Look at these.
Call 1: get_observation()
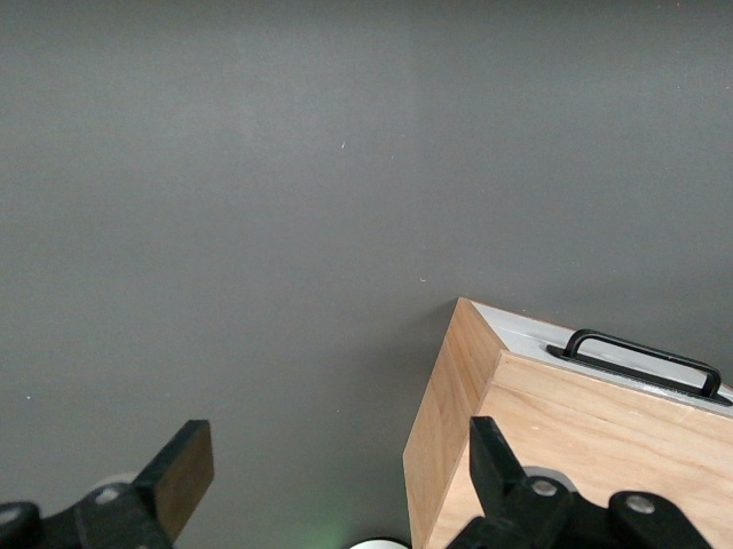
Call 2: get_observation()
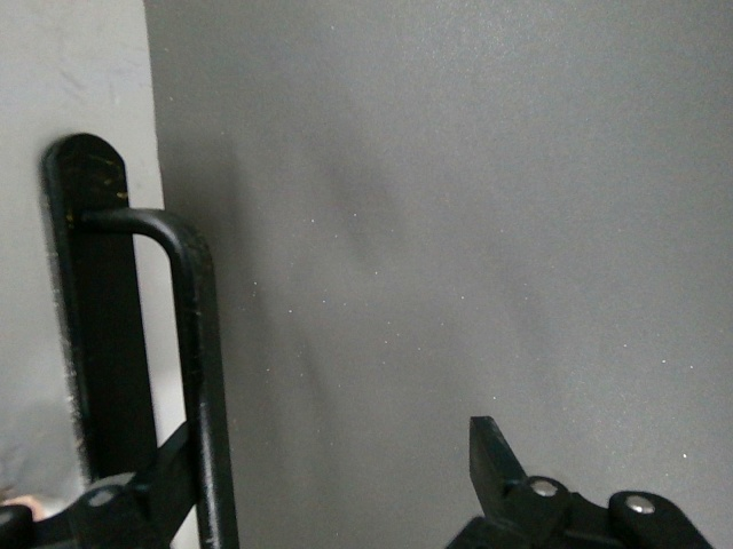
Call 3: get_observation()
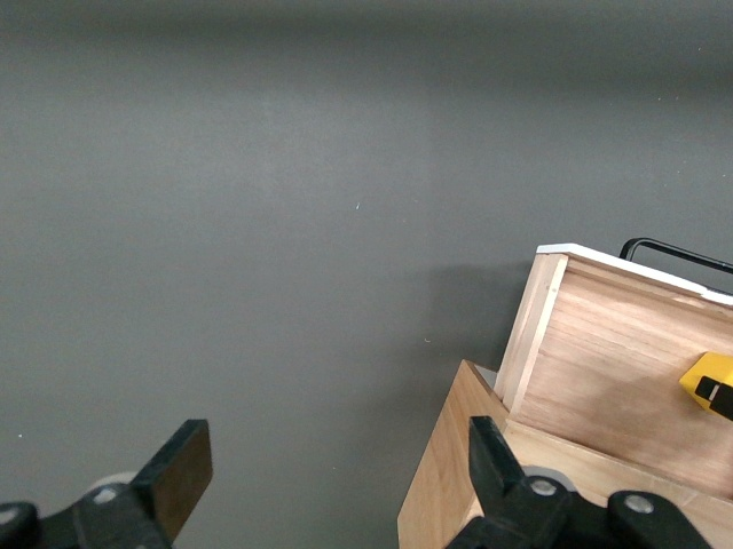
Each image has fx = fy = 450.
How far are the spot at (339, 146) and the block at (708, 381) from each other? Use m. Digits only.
0.502

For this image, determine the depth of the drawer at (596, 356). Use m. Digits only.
0.496

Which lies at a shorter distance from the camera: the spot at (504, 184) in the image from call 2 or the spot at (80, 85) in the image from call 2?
spot at (80, 85) in the image from call 2

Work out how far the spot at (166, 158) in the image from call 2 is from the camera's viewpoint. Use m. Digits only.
0.285

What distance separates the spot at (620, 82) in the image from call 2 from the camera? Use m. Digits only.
0.239

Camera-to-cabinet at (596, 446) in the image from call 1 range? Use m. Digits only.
0.422

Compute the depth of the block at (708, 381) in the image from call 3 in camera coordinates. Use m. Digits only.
0.463

